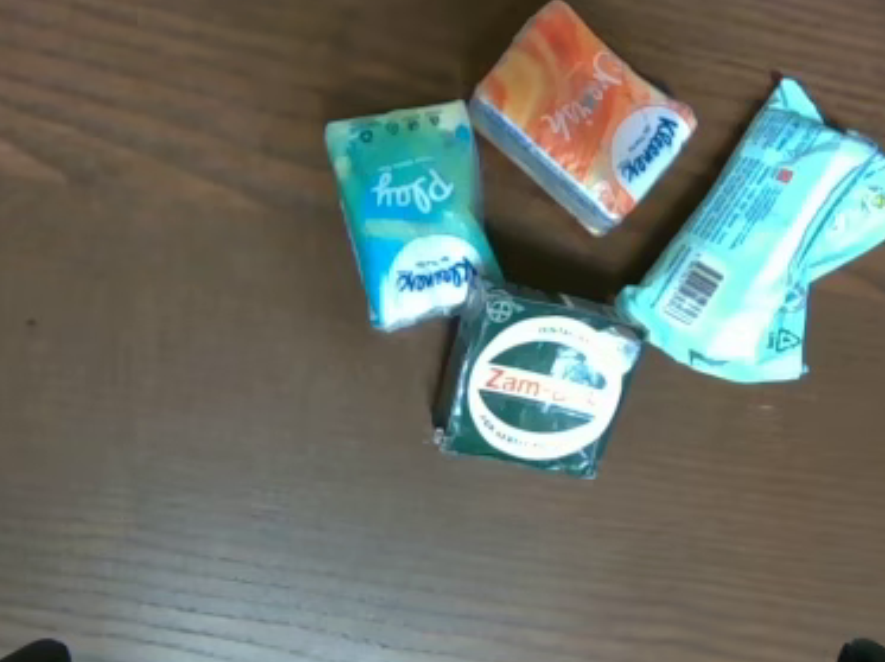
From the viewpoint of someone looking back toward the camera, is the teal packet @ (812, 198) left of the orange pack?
yes
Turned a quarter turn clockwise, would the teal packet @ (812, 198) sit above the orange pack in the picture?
no
